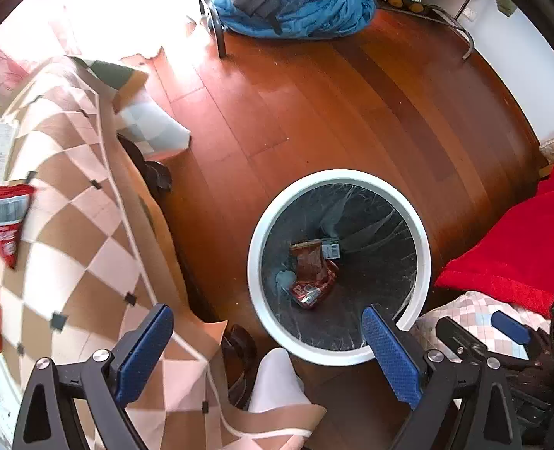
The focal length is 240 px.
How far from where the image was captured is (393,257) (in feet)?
1.15

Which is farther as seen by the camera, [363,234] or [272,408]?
[363,234]

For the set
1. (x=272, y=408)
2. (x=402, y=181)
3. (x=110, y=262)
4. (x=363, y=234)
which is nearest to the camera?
(x=110, y=262)

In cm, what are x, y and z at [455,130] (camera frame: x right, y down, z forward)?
(68.1, -36.8, 65.7)

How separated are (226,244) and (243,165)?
8.09 inches

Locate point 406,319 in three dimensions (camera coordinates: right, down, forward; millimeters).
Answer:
(179, 127, 273)

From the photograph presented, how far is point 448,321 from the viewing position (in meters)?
0.13

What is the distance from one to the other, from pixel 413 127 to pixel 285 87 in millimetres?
432

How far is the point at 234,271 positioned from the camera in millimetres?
542

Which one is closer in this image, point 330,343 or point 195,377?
point 195,377

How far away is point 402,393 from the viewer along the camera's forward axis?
0.201 ft

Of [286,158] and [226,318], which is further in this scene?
[286,158]

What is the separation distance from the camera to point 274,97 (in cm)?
63.3

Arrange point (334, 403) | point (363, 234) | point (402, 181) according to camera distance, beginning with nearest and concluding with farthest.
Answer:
1. point (363, 234)
2. point (334, 403)
3. point (402, 181)

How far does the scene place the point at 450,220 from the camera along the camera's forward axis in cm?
59.1

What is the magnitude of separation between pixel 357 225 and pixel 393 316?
17.6 centimetres

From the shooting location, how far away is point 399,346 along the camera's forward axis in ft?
0.24

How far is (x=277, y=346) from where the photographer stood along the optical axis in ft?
1.68

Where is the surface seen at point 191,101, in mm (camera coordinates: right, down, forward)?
(-257, -383, 623)

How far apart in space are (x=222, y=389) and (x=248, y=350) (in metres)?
0.28

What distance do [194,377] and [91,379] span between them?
0.15 m

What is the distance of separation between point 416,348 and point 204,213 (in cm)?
55.0

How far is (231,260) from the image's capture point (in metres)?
0.55
